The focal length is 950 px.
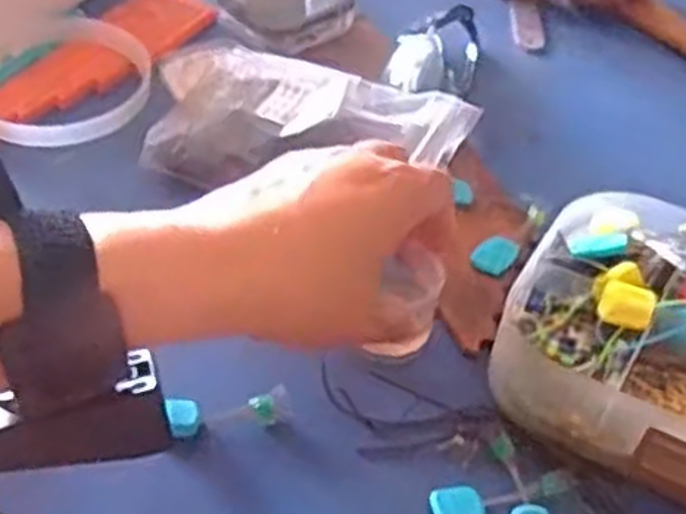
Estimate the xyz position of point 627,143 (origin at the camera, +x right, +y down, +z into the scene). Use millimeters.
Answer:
(148, -59, 548)

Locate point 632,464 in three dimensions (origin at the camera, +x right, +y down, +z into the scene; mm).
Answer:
(107, 80, 382)

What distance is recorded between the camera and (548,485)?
14.95 inches

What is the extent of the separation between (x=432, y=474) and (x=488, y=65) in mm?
292

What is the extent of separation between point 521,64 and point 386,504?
12.53 inches

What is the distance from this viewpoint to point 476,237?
0.479m

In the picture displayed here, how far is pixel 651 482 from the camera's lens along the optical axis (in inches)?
15.05

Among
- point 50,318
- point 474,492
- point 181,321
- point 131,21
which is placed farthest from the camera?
point 131,21

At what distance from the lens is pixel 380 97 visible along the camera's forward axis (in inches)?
19.09

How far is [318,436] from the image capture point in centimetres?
39.6

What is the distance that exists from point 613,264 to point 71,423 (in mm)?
241

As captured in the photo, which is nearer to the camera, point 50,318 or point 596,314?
point 50,318

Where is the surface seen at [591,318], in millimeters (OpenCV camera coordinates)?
(99, 26, 413)

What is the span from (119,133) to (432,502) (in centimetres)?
25.8

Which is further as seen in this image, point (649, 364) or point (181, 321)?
point (649, 364)

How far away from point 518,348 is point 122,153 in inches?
9.00

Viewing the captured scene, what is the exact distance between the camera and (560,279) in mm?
433

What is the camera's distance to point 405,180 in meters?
0.345

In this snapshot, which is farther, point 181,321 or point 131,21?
point 131,21

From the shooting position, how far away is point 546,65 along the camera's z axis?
1.975ft

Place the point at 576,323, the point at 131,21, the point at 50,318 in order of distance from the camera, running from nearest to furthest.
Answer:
the point at 50,318 → the point at 576,323 → the point at 131,21

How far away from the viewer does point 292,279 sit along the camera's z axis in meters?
0.314

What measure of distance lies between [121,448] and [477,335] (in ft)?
0.606
